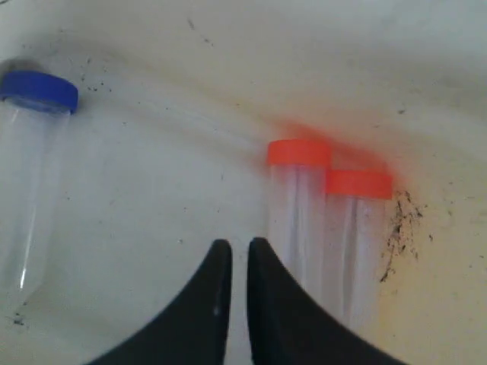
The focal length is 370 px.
[request] From the gripper's perspective, how far above or below its aim is the blue cap at 41,91 (meters)?
[reply] up by 0.043 m
[request] What lateral correction lines the TCP up with the blue cap at 41,91 (meters)?
[reply] left by 0.098 m
[request] How far ahead, along the approach direction, is the blue cap at 41,91 from the gripper fingers (meters)?
[reply] 0.085 m
